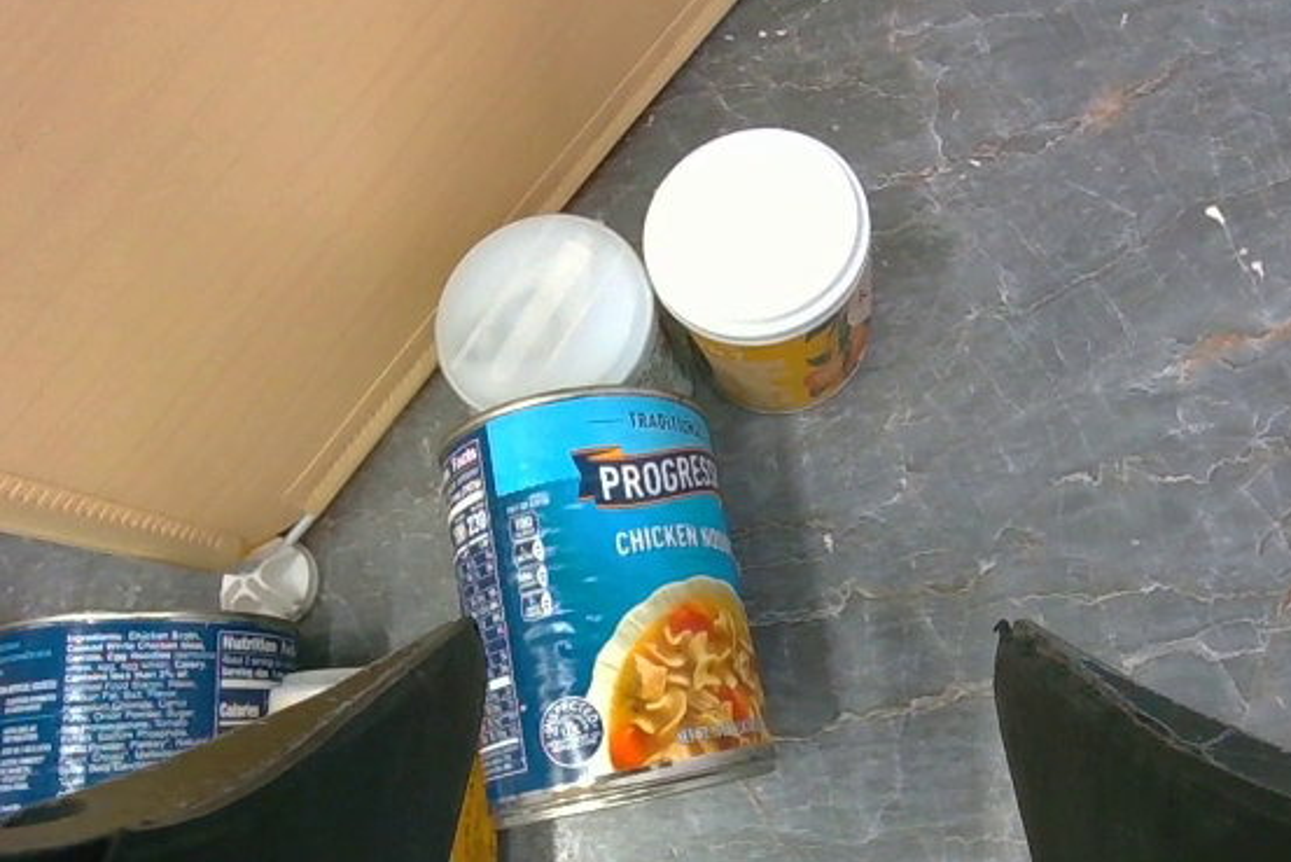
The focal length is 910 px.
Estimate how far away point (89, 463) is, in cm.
24.4
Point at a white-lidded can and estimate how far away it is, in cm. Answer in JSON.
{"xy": [547, 307], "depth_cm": 27.0}
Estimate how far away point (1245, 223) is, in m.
0.315
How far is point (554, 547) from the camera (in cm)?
24.0
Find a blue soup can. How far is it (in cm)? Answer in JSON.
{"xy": [598, 582], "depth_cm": 23.8}
